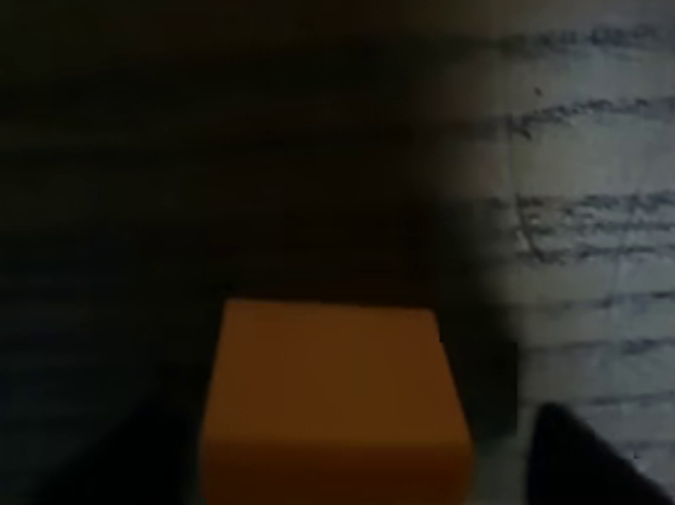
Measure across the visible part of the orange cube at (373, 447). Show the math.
Actual span: about 2.5 cm
Opposite edges: (202, 447), (472, 447)
Apparent span = 472 - 202 = 270 px
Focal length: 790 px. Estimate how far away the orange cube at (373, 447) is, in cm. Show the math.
Depth = focal length * actual span / apparent span = 790 * 2.5 / 270 = 7.3 cm
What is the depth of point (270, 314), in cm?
9.3
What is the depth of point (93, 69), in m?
0.086
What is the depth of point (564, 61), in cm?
8.8
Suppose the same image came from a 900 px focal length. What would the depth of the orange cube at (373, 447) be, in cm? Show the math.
Depth = focal length * actual span / apparent span = 900 * 2.5 / 270 = 8.3 cm
